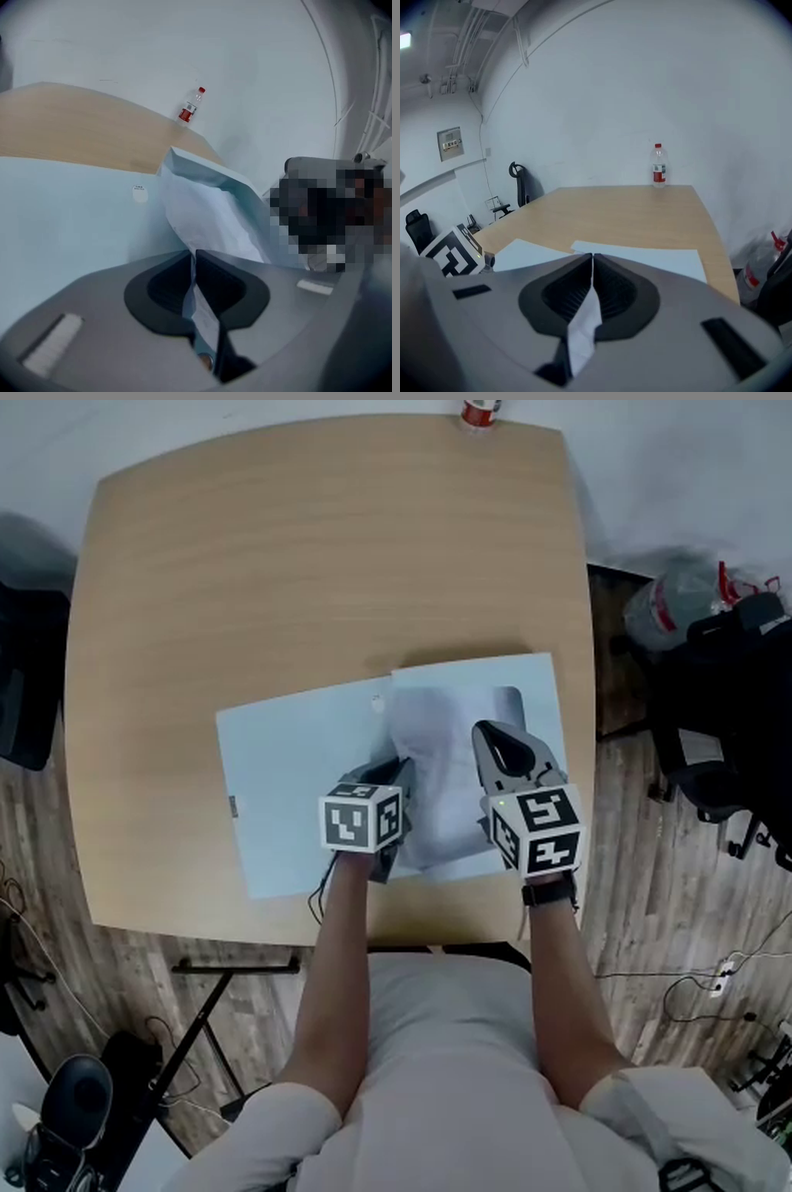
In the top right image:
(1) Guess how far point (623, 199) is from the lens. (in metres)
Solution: It's 0.540m away.
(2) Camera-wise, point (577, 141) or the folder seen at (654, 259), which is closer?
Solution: Going with the folder seen at (654, 259).
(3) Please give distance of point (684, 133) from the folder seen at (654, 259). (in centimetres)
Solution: Around 61.2cm, point to point.
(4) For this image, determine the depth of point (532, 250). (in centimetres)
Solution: Somewhere near 31.0cm.
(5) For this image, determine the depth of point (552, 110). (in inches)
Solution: I'd say 28.9in.
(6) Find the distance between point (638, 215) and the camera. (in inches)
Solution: About 15.6in from the camera.
